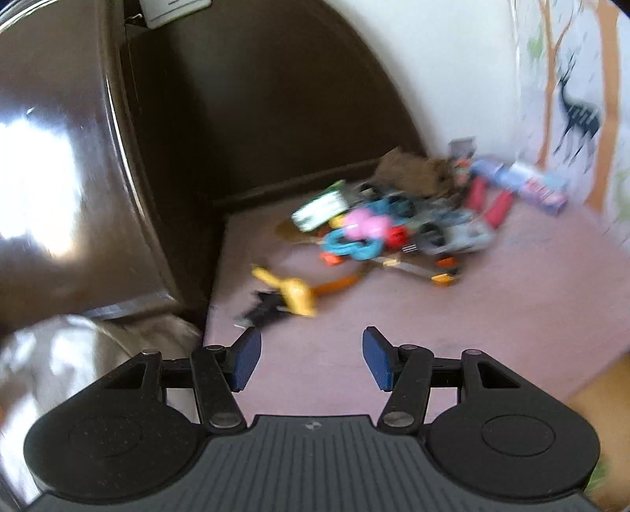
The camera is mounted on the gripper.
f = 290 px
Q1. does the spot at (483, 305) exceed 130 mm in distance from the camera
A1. Yes

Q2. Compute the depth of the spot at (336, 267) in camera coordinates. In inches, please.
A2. Approximately 11.2 in

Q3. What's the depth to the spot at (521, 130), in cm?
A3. Approximately 38.6 cm

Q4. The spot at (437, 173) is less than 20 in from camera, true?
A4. Yes

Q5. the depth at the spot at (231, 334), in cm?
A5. Approximately 24.5 cm

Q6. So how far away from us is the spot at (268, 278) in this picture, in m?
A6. Approximately 0.278 m

